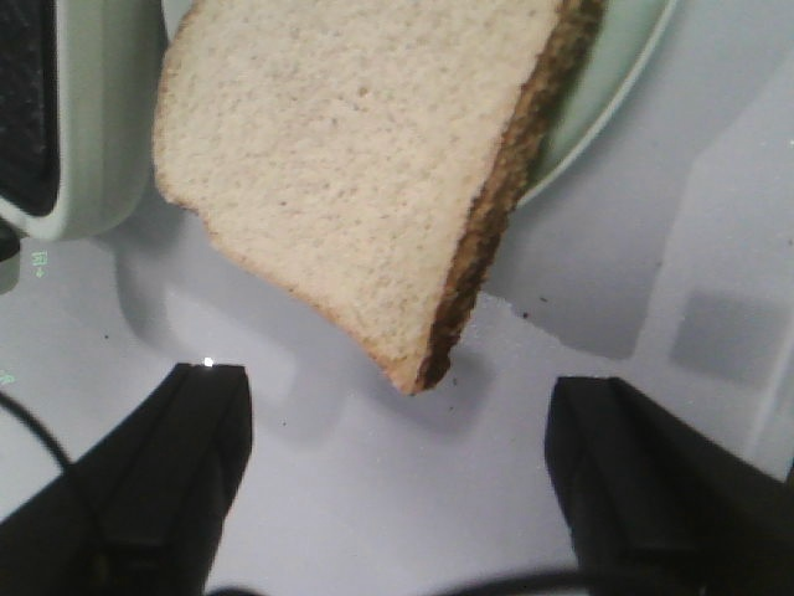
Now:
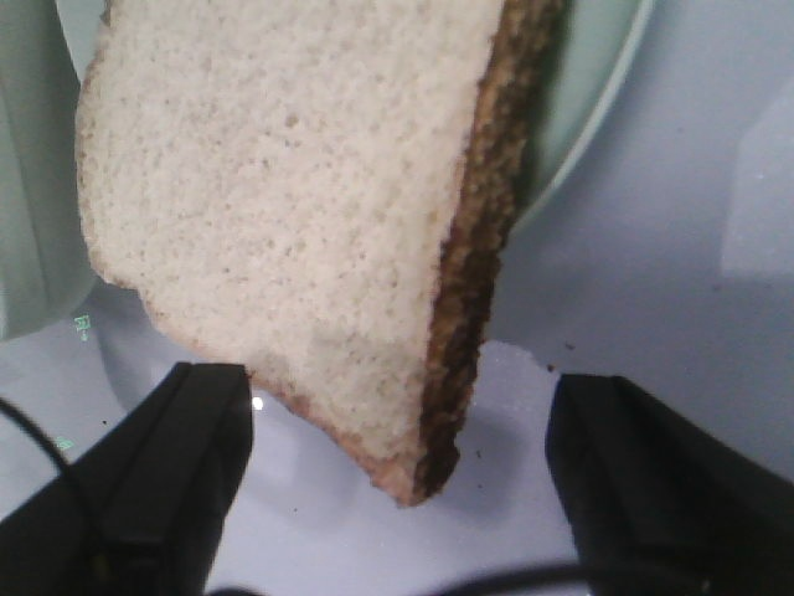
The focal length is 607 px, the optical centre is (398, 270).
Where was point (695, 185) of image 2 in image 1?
[659, 190]
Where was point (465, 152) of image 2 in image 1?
[503, 134]
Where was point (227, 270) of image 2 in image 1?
[284, 203]
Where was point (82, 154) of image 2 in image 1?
[164, 89]
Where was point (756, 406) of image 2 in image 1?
[676, 359]
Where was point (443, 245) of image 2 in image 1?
[473, 200]
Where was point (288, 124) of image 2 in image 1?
[359, 93]
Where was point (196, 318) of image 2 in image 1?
[249, 238]
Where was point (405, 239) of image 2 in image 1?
[443, 193]
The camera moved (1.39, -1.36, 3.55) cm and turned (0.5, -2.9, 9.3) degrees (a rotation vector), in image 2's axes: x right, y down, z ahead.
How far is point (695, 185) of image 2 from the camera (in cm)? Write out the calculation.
Same point in image 1: (659, 190)
Lens distortion: small
Corrected for the turn = (659, 190) rotated by (-0.5, 2.9, -9.3) degrees = (679, 149)
Disparity in y = 149 − 185 = -36 px
Pixels from centre = 149 − 270 = -121 px
Depth = (focal length × move down − pixels from centre × move ahead) ÷ disparity = (607 × (-1.36) − (-121) × 3.55) ÷ (-36) = (-825.52 − (-429.55)) ÷ (-36) = -395.97 ÷ (-36) = 11.0 cm
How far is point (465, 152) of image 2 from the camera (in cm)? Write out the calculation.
Same point in image 1: (503, 134)
Lens distortion: small
Corrected for the turn = (503, 134) rotated by (-0.5, 2.9, -9.3) degrees = (511, 121)
Disparity in x = 511 − 465 = 46 px
Pixels from centre = 511 − 398 = 113 px
Depth = (focal length × move right − pixels from centre × move ahead) ÷ disparity = (607 × 1.39 − 113 × 3.55) ÷ 46 = (843.73 − 401.15) ÷ 46 = 442.58 ÷ 46 = 9.6 cm
